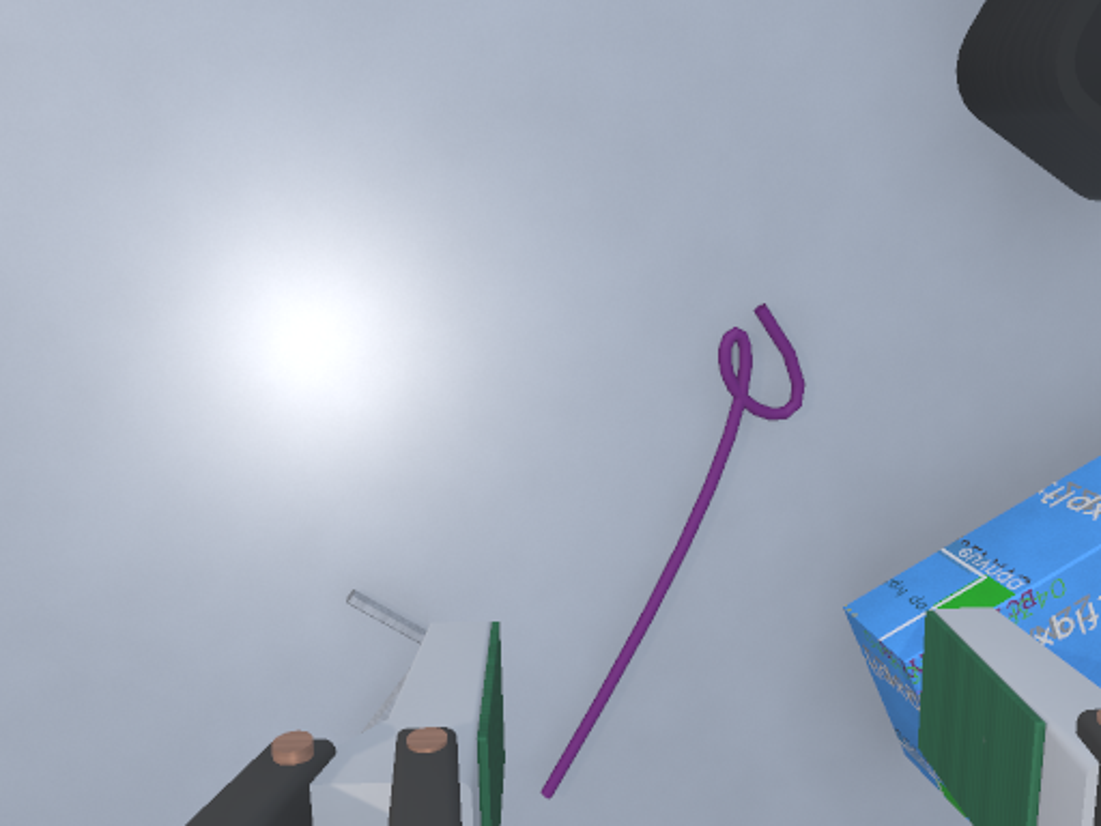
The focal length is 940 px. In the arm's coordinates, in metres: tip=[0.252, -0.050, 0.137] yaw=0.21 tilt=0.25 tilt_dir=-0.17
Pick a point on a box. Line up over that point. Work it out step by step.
Box: at (1003, 571)
Going straight down, the gripper lands at: (538, 446)
Offset right in the image ≈ 0.134 m
Offset up in the image ≈ -0.046 m
Image right, in the arm's axes = (cos(yaw), sin(yaw)) = (cos(0.21), sin(0.21)) = (0.978, 0.208)
Image up, in the arm's axes = (-sin(yaw), cos(yaw)) = (-0.208, 0.978)
Move = offset right × image right + offset up × image up = 0.134 × (0.978, 0.208) + (-0.046) × (-0.208, 0.978) = (0.141, -0.017) m
Target = tip + move = (0.252, -0.050) + (0.141, -0.017) = (0.393, -0.067) m
Length of the move = √(0.141² + (-0.017)²) = 0.142 m
Already lined up (within 0.02 m)? 0.142 ≥ 0.02, so no
